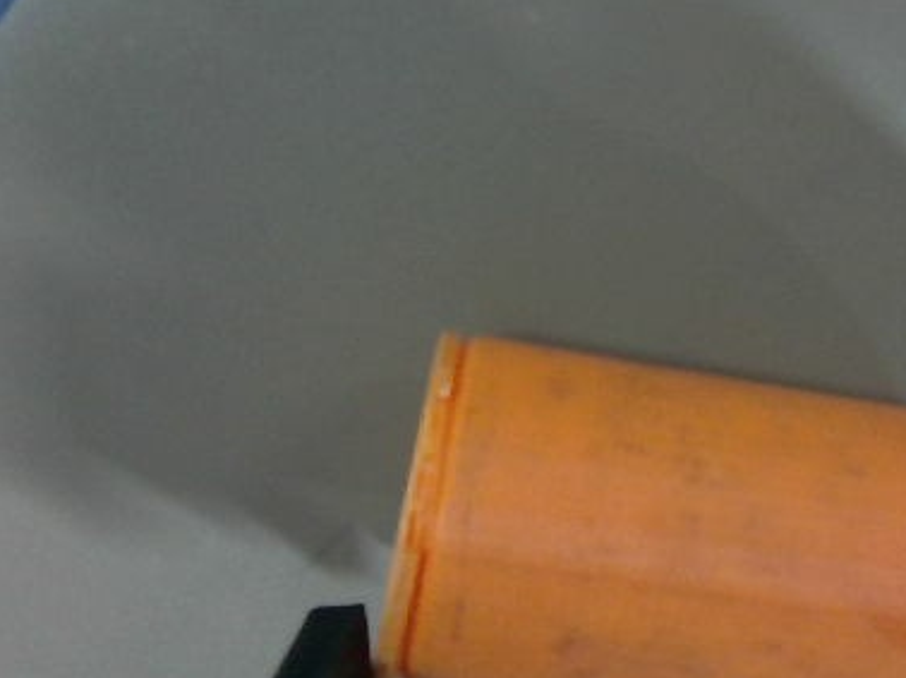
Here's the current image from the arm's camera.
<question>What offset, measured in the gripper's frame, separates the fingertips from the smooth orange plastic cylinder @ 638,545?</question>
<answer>0.9 cm to the left / 2.2 cm up / 2.4 cm back.</answer>
